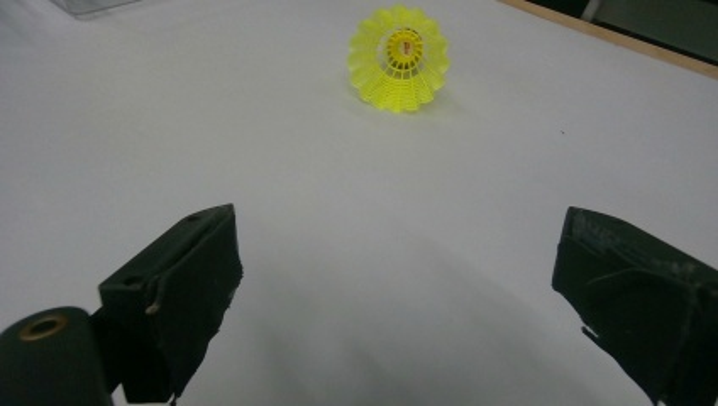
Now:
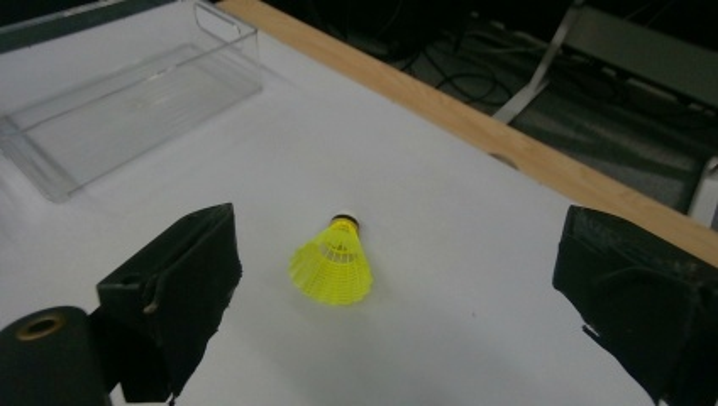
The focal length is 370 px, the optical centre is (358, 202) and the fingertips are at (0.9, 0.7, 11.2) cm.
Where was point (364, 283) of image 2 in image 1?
[433, 88]
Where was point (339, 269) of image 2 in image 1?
[402, 79]
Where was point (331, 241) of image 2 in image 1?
[390, 59]
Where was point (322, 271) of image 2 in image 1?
[383, 81]
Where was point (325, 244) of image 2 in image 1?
[385, 60]
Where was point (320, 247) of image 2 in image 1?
[381, 61]
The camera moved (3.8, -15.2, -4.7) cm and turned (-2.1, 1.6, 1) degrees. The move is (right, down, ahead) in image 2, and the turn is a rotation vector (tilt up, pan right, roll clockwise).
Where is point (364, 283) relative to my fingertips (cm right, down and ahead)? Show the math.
Match in image 1: (433, 88)
Lens distortion: small
With the camera's turn undone = (433, 88) rotated by (2.1, -1.6, -1) degrees = (421, 72)
Disparity in y = 72 - 283 = -211 px
Pixels from centre = 72 - 202 = -130 px
Depth = (focal length × move down - pixels from centre × move ahead) / disparity = (370 × (-15.2) - (-130) × (-4.7)) / (-211) = (-5624 - 611) / (-211) = -6235 / (-211) = 29.5 cm
Right of the camera = (x - centre x) × depth / focal length = (364 - 358) × 29.5 / 370 = 0.5 cm
Down from the camera = (y - centre y) × depth / focal length = (283 - 202) × 29.5 / 370 = 6.5 cm
Offset = (right, down, depth) - fingertips = (0.5, 6.5, 29.5) - (0.9, 0.7, 11.2) = (-0.4, 5.8, 18.3) cm
Would the fingertips close on that exact spot? no
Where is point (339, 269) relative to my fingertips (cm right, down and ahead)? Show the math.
Match in image 1: (402, 79)
Lens distortion: small
With the camera's turn undone = (402, 79) rotated by (2.1, -1.6, -1) degrees = (390, 63)
Disparity in y = 63 - 269 = -206 px
Pixels from centre = 63 - 202 = -139 px
Depth = (focal length × move down - pixels from centre × move ahead) / disparity = (370 × (-15.2) - (-139) × (-4.7)) / (-206) = (-5624 - 653.3) / (-206) = -6277.3 / (-206) = 30.5 cm
Right of the camera = (x - centre x) × depth / focal length = (339 - 358) × 30.5 / 370 = -1.6 cm
Down from the camera = (y - centre y) × depth / focal length = (269 - 202) × 30.5 / 370 = 5.5 cm
Offset = (right, down, depth) - fingertips = (-1.6, 5.5, 30.5) - (0.9, 0.7, 11.2) = (-2.5, 4.8, 19.3) cm
Would the fingertips close on that exact spot? no
